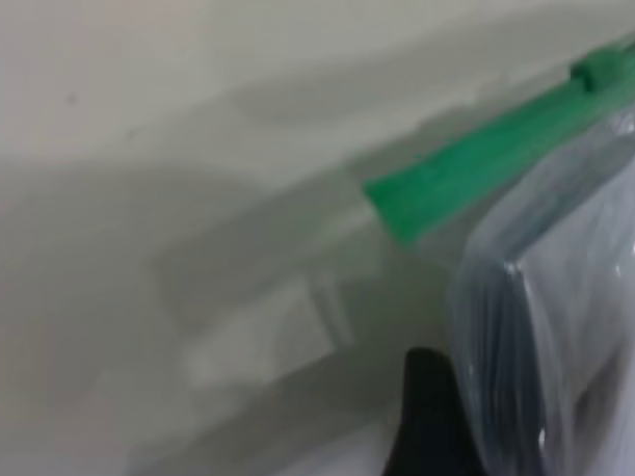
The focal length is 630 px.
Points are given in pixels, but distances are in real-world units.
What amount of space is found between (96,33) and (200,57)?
20 millimetres

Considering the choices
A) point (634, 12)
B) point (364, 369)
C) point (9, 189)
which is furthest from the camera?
point (634, 12)

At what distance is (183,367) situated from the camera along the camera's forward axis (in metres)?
0.132

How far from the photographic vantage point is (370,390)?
0.152m

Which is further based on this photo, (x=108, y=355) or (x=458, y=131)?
(x=458, y=131)

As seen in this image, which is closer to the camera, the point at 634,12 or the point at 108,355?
the point at 108,355

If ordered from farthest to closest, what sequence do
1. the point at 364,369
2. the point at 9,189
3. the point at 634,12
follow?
the point at 634,12 → the point at 364,369 → the point at 9,189

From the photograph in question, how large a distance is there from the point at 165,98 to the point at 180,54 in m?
0.010

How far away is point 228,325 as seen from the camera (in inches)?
5.38

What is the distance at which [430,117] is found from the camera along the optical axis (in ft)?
0.542

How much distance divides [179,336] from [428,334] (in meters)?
0.063

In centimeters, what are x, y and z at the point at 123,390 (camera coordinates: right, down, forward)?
(-3.8, 3.0, 12.6)

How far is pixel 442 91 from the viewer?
0.167 metres

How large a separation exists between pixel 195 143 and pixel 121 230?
0.024 meters

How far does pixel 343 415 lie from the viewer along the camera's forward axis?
14.8 cm

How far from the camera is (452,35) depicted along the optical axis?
170mm

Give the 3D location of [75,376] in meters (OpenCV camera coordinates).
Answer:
(-0.046, 0.026, 0.122)

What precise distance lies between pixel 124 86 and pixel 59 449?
71mm

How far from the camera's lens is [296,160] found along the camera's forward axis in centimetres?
14.3

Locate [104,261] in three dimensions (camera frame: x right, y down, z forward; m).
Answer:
(-0.041, 0.005, 0.123)

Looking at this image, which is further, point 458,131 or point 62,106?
point 458,131

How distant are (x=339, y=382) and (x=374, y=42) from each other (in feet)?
0.274

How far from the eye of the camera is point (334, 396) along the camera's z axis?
14.7cm
